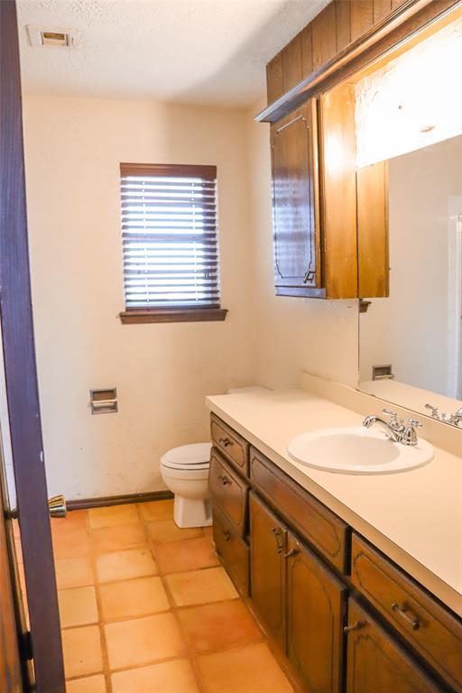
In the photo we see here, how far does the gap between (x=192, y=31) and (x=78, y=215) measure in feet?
4.28

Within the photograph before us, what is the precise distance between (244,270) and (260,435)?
1.75 m

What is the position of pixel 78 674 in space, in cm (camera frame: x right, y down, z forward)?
(-55, 119, 205)

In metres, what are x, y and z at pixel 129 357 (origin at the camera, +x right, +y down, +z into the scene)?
(-0.63, 0.07, 3.47)

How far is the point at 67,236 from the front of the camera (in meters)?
3.28

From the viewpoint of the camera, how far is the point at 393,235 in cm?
211

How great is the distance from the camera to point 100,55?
102 inches

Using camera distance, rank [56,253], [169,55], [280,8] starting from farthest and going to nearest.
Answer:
1. [56,253]
2. [169,55]
3. [280,8]

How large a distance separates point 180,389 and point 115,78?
181cm

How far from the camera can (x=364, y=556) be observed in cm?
137

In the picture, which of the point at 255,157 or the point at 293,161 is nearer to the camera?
the point at 293,161

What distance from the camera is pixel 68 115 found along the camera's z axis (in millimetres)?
3207

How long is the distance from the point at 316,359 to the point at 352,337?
0.37 m

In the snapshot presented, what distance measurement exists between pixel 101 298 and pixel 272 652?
213 centimetres

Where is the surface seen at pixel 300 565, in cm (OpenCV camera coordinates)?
(21, 68, 175)

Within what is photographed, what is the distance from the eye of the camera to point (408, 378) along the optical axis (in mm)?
2084

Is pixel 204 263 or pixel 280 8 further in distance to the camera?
pixel 204 263

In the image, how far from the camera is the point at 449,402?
1.87 m

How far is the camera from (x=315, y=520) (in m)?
1.62

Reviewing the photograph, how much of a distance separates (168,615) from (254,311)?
6.27ft

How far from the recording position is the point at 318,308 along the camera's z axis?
2.77m

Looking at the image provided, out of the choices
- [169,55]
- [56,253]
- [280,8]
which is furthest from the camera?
[56,253]

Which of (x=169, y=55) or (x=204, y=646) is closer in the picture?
(x=204, y=646)
